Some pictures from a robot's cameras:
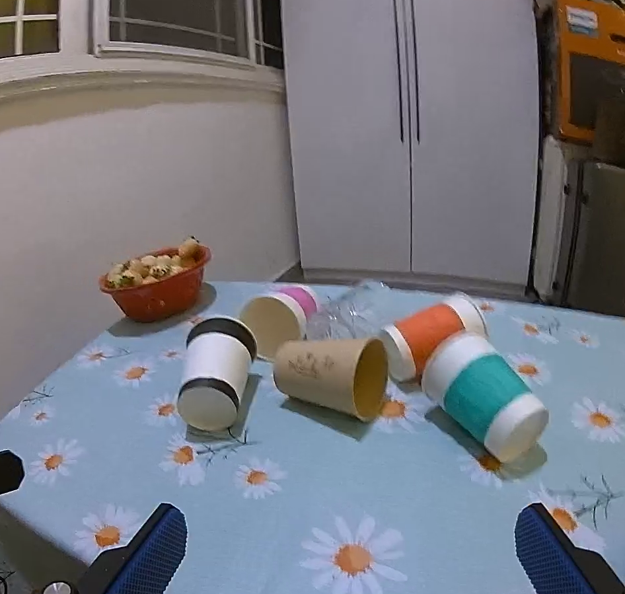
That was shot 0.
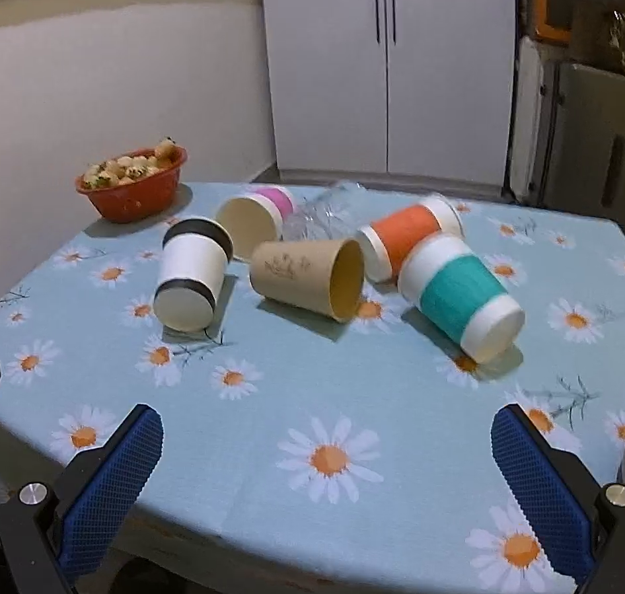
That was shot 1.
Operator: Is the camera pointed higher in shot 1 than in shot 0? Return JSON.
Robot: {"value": "no"}
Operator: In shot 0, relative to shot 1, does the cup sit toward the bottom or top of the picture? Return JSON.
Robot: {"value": "bottom"}
